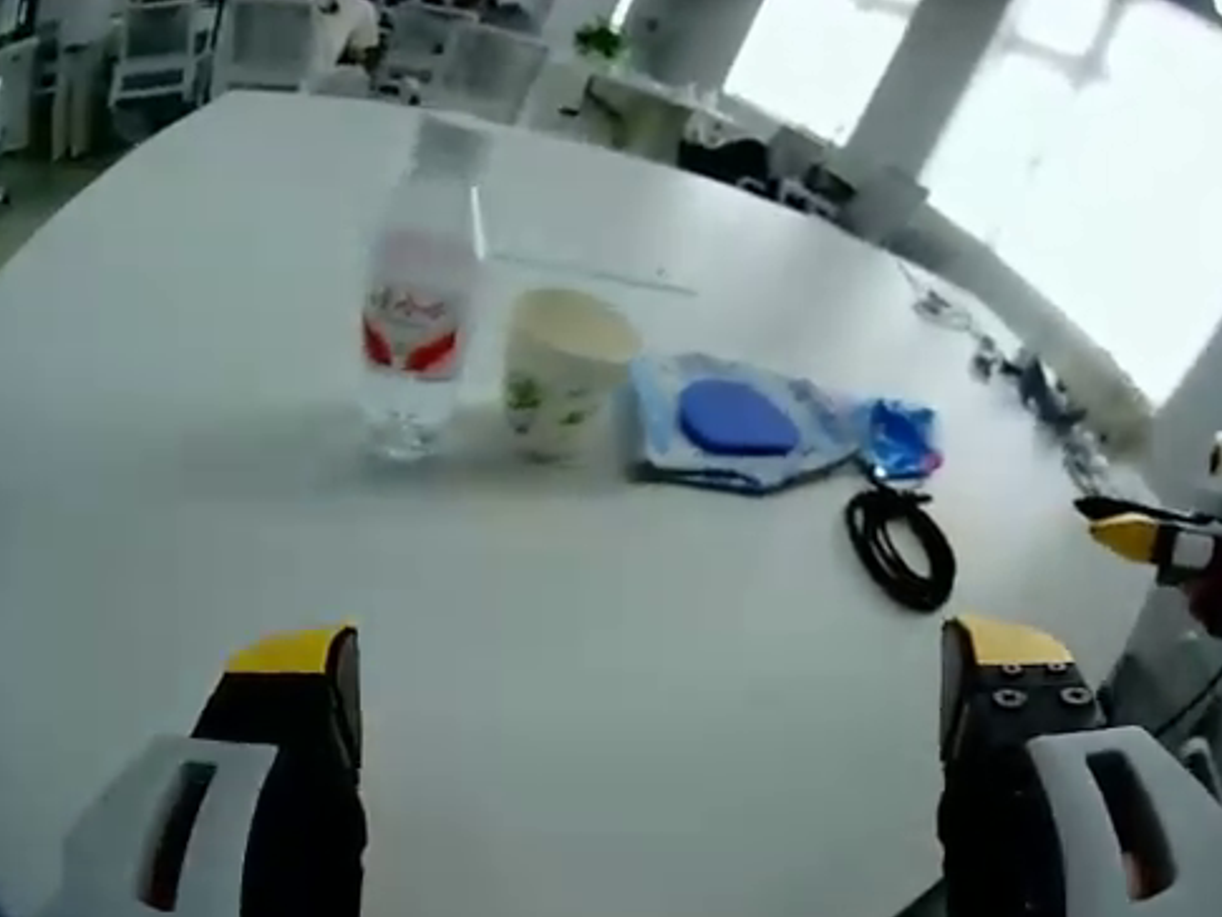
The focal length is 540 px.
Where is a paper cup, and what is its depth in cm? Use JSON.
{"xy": [568, 371], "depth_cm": 27.2}
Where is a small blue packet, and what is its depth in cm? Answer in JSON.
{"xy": [900, 439], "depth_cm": 49.1}
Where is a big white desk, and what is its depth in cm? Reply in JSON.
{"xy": [608, 691], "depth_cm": 22.0}
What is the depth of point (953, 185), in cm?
227.2
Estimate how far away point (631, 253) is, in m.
0.610
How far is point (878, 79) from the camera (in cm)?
264.6
